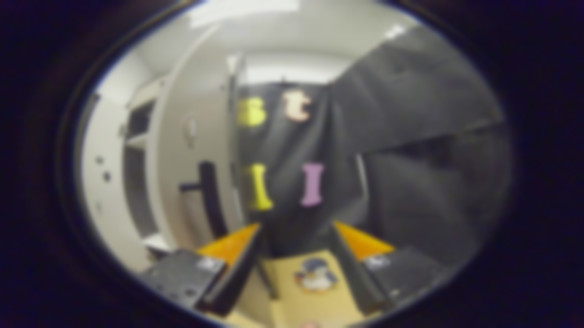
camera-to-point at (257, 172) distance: 89.9 cm.
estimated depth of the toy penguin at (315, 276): 42.5 cm.
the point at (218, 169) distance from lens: 23.9 cm.
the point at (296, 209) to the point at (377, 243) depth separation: 88.9 cm.
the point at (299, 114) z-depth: 100.3 cm.
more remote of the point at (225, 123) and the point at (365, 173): The point at (365, 173).
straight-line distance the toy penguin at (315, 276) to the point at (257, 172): 72.6 cm.
